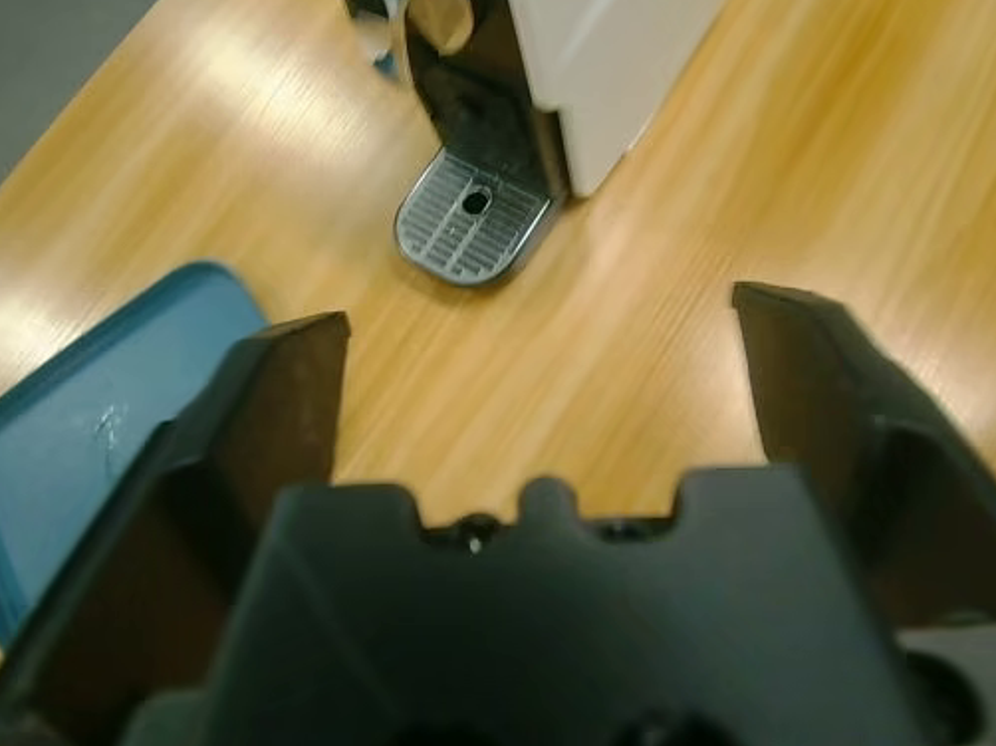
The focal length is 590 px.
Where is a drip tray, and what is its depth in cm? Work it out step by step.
Position in the image: (467, 225)
Endpoints: (442, 279), (494, 174)
Span in the image = sqrt((494 - 442)**2 + (279 - 174)**2) = 117 px
Physical span ~ 7.4 cm
Depth = focal length * physical span / span in the image = 590 * 7.4 / 117 = 37.3 cm
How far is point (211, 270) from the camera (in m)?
0.397
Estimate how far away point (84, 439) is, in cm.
38.1
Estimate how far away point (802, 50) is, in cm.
38.5
